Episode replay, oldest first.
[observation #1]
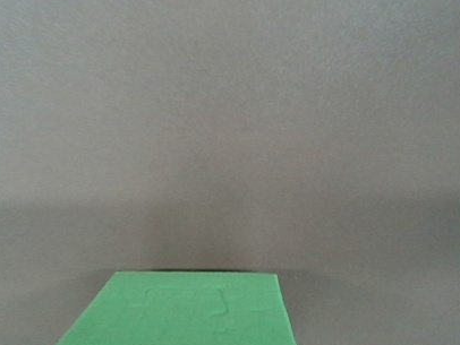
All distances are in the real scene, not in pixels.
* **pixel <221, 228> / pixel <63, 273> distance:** 67 millimeters.
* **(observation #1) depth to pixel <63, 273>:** 175 millimeters.
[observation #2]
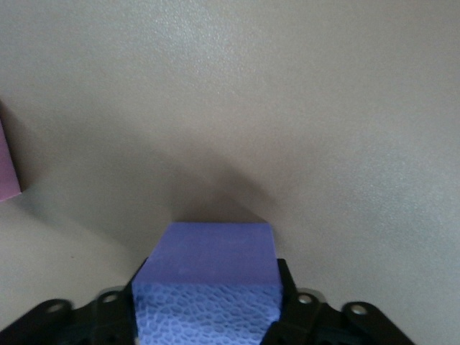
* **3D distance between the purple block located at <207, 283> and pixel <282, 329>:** 37 millimeters.
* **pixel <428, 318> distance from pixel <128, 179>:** 207 millimeters.
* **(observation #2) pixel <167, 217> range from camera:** 171 millimeters.
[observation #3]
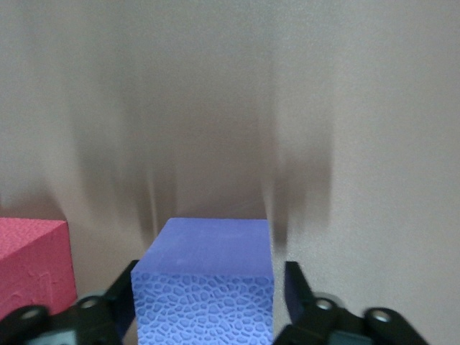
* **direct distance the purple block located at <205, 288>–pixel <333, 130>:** 104 millimeters.
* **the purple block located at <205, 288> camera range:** 113 millimeters.
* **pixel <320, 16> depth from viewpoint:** 140 millimeters.
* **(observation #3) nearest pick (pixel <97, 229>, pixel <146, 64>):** Pixel <146, 64>.
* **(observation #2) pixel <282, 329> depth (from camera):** 88 millimeters.
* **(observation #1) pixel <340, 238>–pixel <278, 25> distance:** 87 millimeters.
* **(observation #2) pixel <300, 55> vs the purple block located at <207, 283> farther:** Pixel <300, 55>.
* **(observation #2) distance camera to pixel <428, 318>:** 176 millimeters.
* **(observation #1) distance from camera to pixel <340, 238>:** 178 millimeters.
